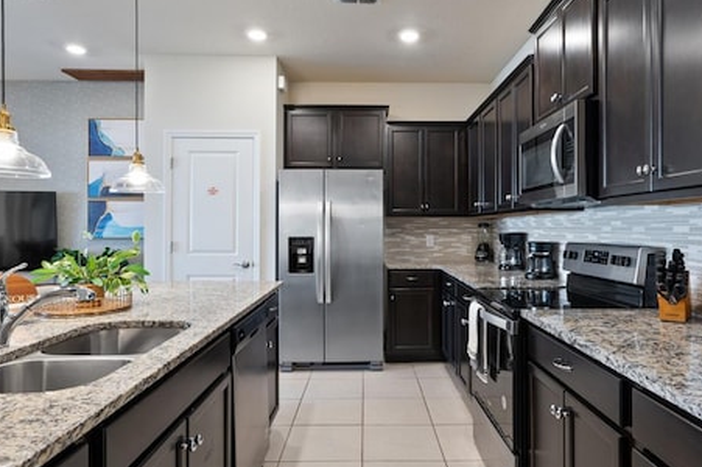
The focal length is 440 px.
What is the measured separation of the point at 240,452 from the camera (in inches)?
76.9

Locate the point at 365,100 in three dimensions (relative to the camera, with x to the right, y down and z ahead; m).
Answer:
(0.16, -1.43, 4.73)

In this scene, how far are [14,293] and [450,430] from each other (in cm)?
239

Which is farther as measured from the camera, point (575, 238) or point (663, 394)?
point (575, 238)

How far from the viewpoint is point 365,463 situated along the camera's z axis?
2439 millimetres

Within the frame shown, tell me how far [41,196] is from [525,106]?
4911 millimetres

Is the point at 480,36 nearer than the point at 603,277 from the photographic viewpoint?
No

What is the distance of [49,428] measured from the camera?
82cm

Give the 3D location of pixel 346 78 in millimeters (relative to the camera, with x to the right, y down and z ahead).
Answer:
(-34, -1609, 4586)

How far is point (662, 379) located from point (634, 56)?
3.91ft

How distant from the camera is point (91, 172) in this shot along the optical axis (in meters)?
5.00

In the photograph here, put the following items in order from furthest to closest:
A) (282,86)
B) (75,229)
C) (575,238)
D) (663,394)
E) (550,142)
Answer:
(75,229) → (282,86) → (575,238) → (550,142) → (663,394)

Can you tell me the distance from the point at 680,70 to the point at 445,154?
320cm

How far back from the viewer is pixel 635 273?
6.40ft

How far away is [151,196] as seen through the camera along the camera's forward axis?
4118mm

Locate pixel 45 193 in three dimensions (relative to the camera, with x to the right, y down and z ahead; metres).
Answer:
(-3.22, -0.43, 4.93)

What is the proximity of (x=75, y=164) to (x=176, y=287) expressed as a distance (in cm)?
318

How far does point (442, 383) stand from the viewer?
365cm

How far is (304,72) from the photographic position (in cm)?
444

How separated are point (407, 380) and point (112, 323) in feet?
8.56

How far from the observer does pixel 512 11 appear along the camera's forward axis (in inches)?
121

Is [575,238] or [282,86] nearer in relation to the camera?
[575,238]

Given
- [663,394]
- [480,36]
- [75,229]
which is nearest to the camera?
[663,394]
